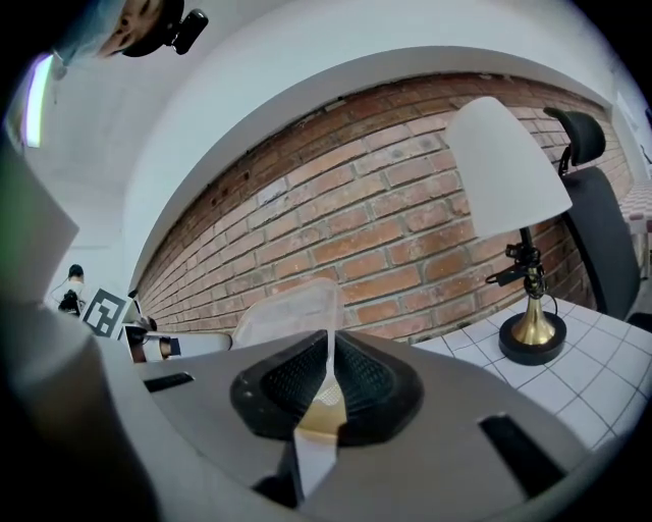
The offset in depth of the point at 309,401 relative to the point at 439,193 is -22.1 cm.
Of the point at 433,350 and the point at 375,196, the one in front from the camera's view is the point at 433,350.
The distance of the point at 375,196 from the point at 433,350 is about 37.4 cm.
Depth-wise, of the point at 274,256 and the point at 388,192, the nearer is the point at 388,192.
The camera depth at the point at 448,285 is 30.5 cm.
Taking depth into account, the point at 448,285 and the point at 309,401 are 37.2 cm apart.
